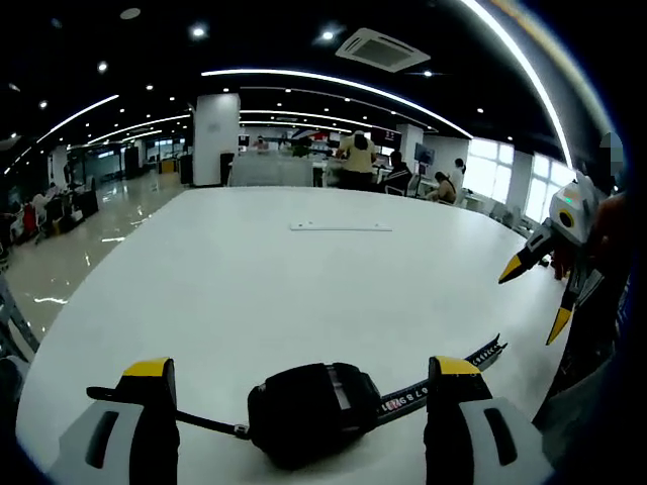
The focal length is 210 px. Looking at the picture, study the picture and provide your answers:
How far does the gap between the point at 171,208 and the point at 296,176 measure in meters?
0.770

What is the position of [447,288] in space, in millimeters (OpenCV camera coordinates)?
(258, 61, 346)

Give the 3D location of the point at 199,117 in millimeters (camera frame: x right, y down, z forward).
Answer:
(-2903, -3598, 4155)

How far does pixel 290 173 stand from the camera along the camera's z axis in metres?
1.183

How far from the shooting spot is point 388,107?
178.74 inches

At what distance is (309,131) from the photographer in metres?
5.494

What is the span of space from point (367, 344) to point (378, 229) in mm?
420

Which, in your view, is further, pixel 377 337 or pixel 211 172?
pixel 211 172

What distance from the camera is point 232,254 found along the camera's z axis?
0.381m

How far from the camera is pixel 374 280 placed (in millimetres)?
351

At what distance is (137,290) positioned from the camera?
24.7cm

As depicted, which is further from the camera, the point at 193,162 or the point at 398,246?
the point at 193,162

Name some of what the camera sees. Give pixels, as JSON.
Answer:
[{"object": "case", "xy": [312, 408]}]

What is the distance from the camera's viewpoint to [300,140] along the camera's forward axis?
536.1 cm

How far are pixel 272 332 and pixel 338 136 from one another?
6562mm

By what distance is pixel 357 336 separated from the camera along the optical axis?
23.7 centimetres

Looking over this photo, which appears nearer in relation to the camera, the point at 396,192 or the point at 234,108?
the point at 396,192

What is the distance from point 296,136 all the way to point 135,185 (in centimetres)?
465.3
